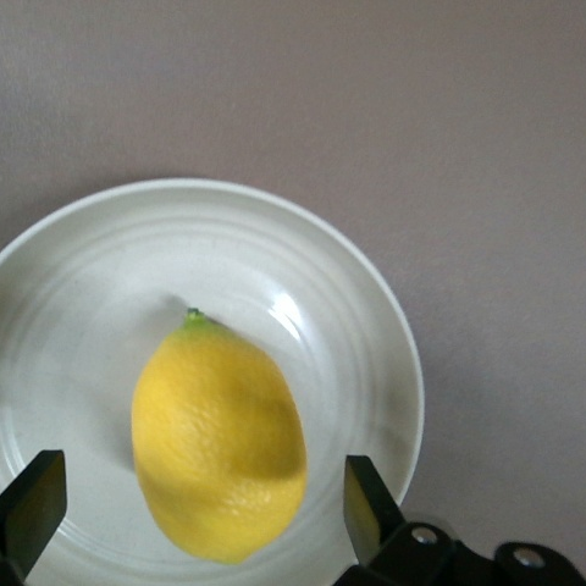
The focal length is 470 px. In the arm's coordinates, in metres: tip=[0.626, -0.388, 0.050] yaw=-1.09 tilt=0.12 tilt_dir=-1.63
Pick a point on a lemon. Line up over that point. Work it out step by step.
Lemon: pixel (217, 446)
Where the gripper would land: (206, 477)
Gap right in the image ≈ 0.004 m
Gap up in the image ≈ 0.015 m
Image right, in the arm's axes = (cos(yaw), sin(yaw)) = (cos(-1.09), sin(-1.09)) = (0.462, -0.887)
Image up, in the arm's axes = (-sin(yaw), cos(yaw)) = (0.887, 0.462)
Move = gap right × image right + gap up × image up = 0.004 × (0.462, -0.887) + 0.015 × (0.887, 0.462) = (0.015, 0.003) m
Goal = tip + move = (0.626, -0.388) + (0.015, 0.003) = (0.641, -0.385) m
Length of the move = √(0.015² + 0.003²) = 0.015 m
Lined up already (within 0.02 m)? 0.015 < 0.02, so yes
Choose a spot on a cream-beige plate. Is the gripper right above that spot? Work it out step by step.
Cream-beige plate: pixel (61, 330)
Where the gripper would land: (206, 477)
Gap right in the image ≈ -0.057 m
Gap up in the image ≈ 0.044 m
Image right, in the arm's axes = (cos(yaw), sin(yaw)) = (cos(-1.09), sin(-1.09)) = (0.462, -0.887)
Image up, in the arm's axes = (-sin(yaw), cos(yaw)) = (0.887, 0.462)
Move = gap right × image right + gap up × image up = -0.057 × (0.462, -0.887) + 0.044 × (0.887, 0.462) = (0.013, 0.071) m
Goal = tip + move = (0.626, -0.388) + (0.013, 0.071) = (0.639, -0.317) m
Length of the move = √(0.013² + 0.071²) = 0.072 m
Lined up (within 0.02 m)? 0.072 ≥ 0.02, so no
